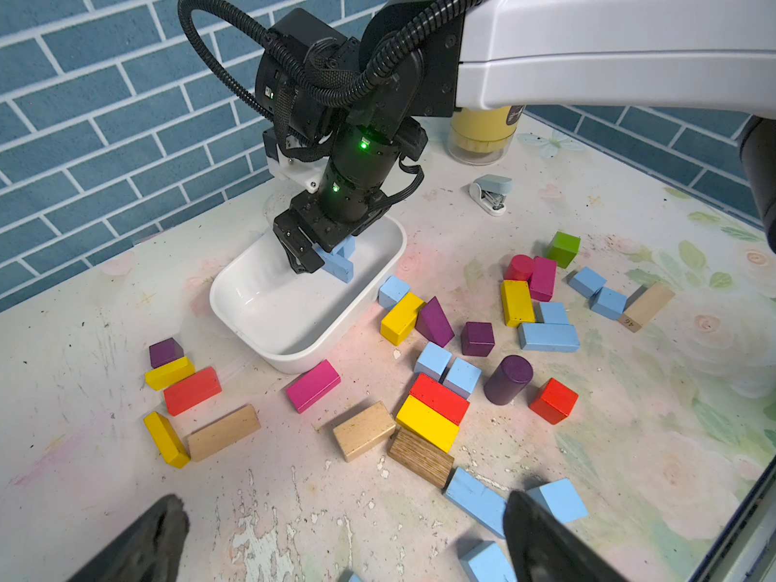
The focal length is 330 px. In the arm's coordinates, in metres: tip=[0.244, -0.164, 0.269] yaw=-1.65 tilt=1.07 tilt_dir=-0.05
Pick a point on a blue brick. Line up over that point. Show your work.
Blue brick: pixel (476, 499)
Where the gripper would land: (355, 534)
Gap right in the picture ≈ 0.113 m
Gap up in the picture ≈ 0.025 m
Picture right, in the arm's axes = (cos(yaw), sin(yaw)) = (cos(-1.65), sin(-1.65)) = (-0.079, -0.997)
Picture up, in the arm's axes = (-sin(yaw), cos(yaw)) = (0.997, -0.079)
Move = gap right × picture right + gap up × picture up = 0.113 × (-0.079, -0.997) + 0.025 × (0.997, -0.079) = (0.016, -0.115) m
New position = tip + move = (0.244, -0.164) + (0.016, -0.115) = (0.260, -0.279) m
Length of the move = √(0.016² + (-0.115)²) = 0.116 m
Lined up before the move (within 0.02 m)? 0.116 ≥ 0.02, so no
